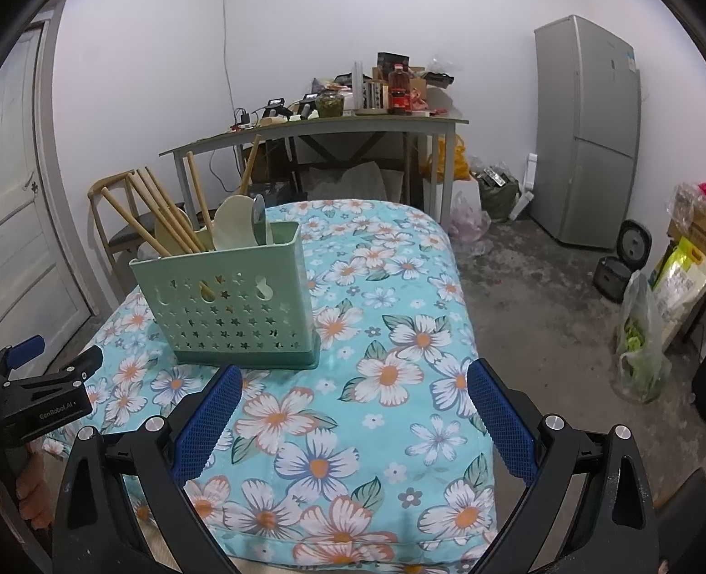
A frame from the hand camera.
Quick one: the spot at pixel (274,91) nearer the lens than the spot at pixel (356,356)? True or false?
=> false
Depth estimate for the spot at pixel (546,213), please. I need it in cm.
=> 163cm
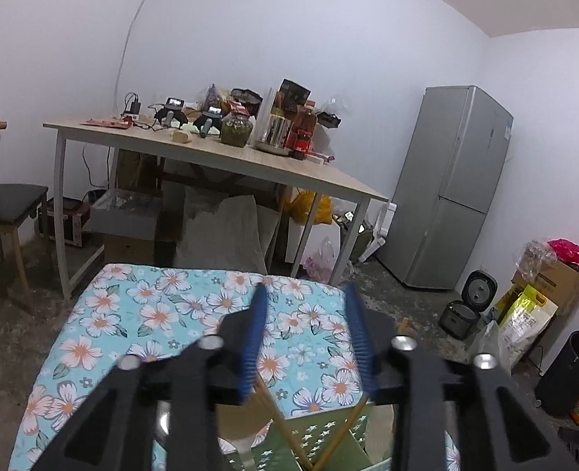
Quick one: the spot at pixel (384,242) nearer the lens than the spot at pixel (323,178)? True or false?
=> false
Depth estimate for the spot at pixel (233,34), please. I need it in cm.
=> 166cm
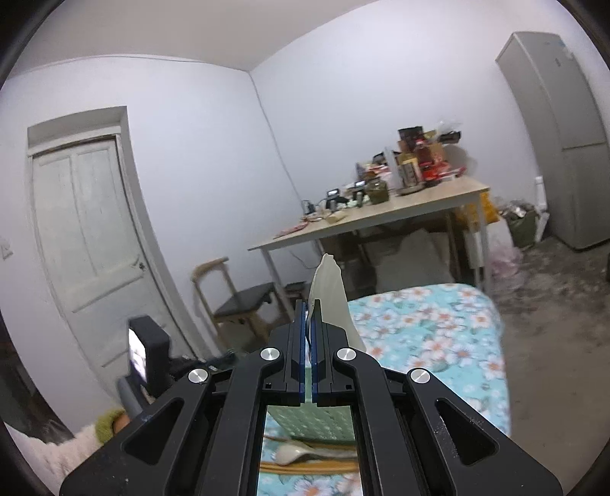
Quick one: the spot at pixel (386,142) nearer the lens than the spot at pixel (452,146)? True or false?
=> false
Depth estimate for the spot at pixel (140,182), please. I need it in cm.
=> 122cm
